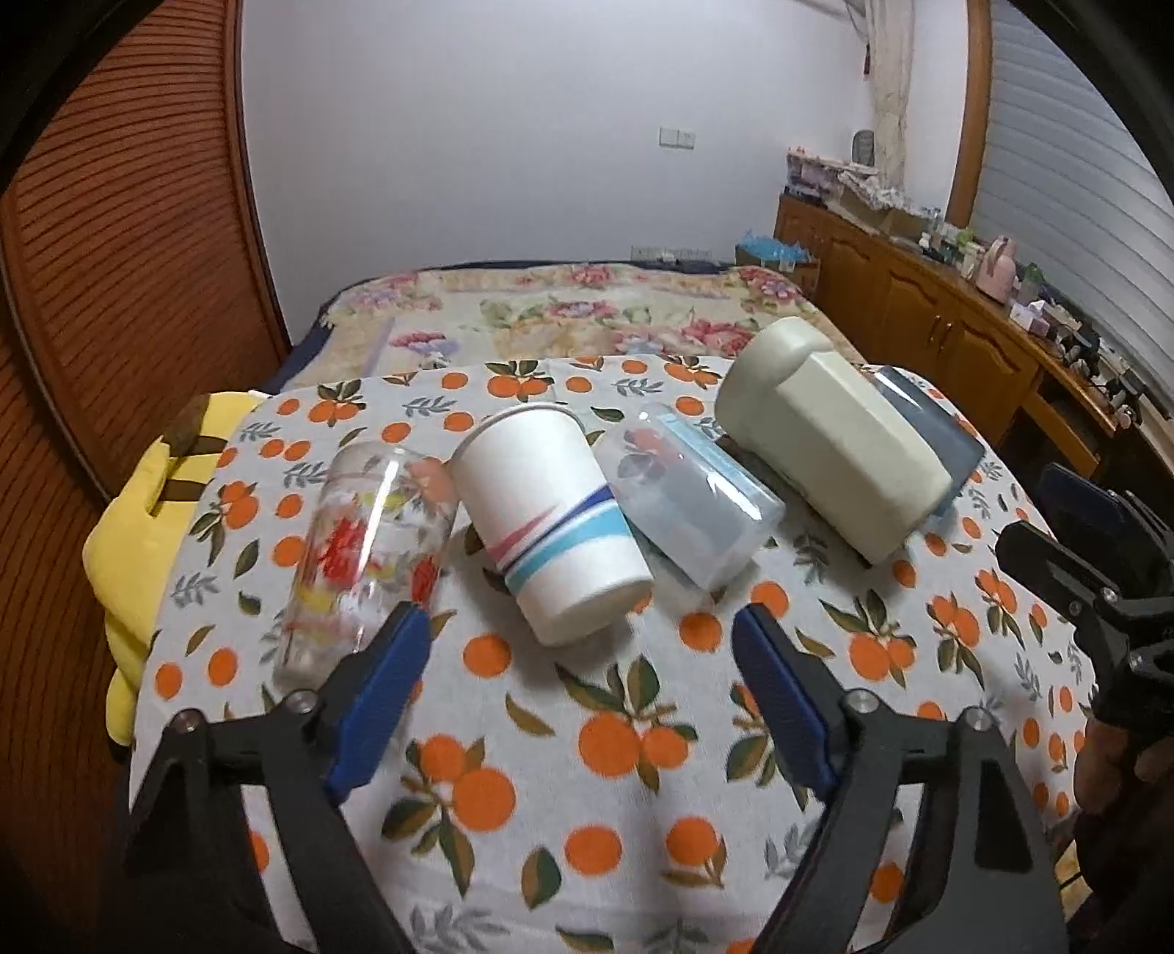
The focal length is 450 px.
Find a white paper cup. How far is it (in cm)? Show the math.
Pixel: (551, 505)
Endpoints: (486, 552), (611, 492)
Size in pixels = sqrt((611 - 486)**2 + (552 - 492)**2) = 139 px
Physical size ~ 5.5 cm
Depth = focal length * physical size / size in pixels = 450 * 5.5 / 139 = 17.8 cm
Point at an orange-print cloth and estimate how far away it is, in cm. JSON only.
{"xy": [622, 747], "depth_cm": 15.6}
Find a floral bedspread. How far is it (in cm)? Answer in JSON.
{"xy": [557, 309], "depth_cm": 103.2}
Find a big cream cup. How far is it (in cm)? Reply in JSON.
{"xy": [830, 455], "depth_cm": 20.5}
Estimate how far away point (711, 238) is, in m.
1.964
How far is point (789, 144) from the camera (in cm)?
158.2
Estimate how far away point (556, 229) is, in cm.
181.8
